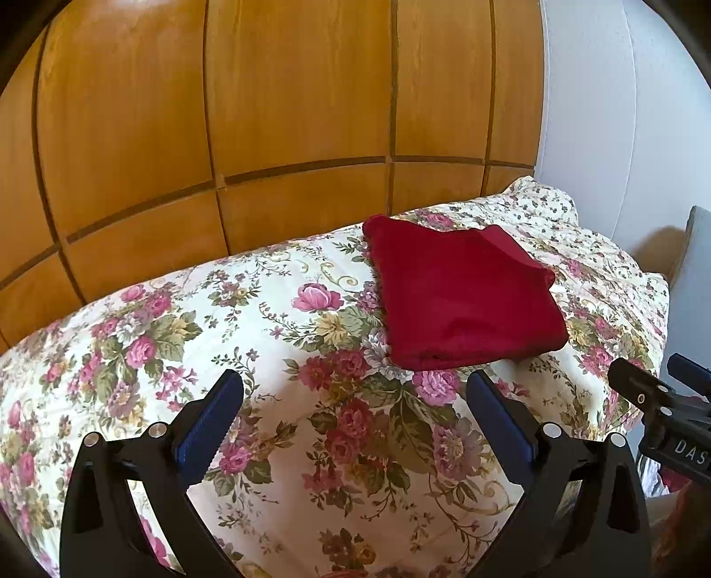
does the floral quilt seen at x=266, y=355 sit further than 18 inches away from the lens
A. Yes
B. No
B.
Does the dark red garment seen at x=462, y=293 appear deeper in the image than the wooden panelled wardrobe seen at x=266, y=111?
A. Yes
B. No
B.
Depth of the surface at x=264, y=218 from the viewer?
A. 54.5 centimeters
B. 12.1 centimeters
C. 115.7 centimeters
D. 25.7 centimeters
A.
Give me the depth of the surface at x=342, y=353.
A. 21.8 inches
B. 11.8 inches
B.
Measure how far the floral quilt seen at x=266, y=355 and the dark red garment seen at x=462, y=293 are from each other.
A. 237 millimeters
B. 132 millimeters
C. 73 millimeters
A.
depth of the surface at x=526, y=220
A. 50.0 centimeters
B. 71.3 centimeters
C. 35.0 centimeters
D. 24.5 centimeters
B.
